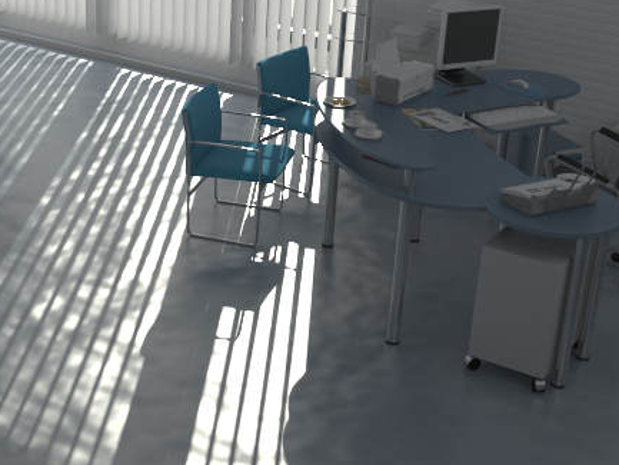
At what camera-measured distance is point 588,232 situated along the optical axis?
5258 mm

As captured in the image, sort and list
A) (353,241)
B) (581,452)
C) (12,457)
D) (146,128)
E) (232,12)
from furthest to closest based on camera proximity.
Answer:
(232,12) > (146,128) > (353,241) > (581,452) > (12,457)

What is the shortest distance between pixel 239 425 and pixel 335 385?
54 centimetres

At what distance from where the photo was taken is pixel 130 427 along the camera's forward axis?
5077 millimetres

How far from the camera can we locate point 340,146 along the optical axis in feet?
19.7

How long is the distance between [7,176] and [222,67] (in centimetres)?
244

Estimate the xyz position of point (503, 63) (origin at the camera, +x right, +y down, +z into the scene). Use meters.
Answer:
(1.21, -1.06, 8.04)

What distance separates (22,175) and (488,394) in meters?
3.27

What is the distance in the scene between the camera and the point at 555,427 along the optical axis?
5306 mm

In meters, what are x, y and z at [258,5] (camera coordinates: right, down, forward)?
(-0.36, -1.58, 8.84)

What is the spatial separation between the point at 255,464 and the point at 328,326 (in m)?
1.19

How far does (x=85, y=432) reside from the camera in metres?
5.02

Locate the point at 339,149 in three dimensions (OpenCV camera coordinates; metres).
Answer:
(0.14, -0.39, 5.96)

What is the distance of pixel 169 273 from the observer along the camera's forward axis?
635 centimetres

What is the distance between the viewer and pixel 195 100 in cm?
671

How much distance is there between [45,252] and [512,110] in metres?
2.56

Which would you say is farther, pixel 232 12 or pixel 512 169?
pixel 232 12

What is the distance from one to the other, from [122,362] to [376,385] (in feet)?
3.66

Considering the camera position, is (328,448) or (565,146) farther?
(565,146)

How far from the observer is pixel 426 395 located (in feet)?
17.9

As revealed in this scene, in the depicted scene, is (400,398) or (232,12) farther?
(232,12)

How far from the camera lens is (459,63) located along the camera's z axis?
6.94 metres

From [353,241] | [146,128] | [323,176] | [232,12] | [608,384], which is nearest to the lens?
[608,384]
